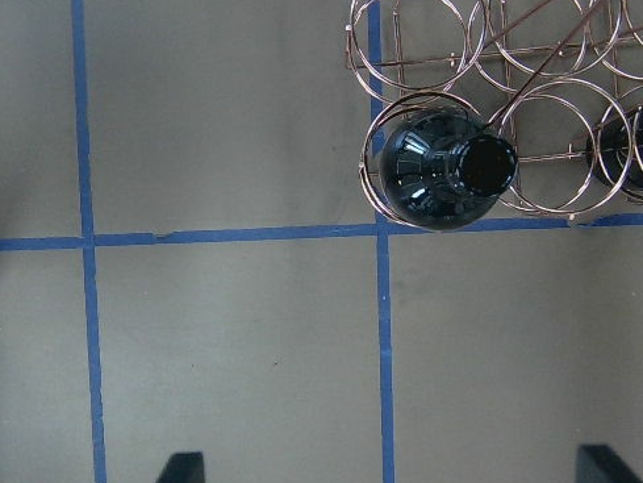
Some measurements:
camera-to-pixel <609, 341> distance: 19.7 inches.
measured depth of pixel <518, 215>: 19.5 inches.
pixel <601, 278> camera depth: 19.5 inches.
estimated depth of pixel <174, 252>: 20.2 inches.
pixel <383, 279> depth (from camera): 19.9 inches.
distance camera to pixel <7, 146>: 20.2 inches.
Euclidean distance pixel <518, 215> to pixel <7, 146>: 16.8 inches.
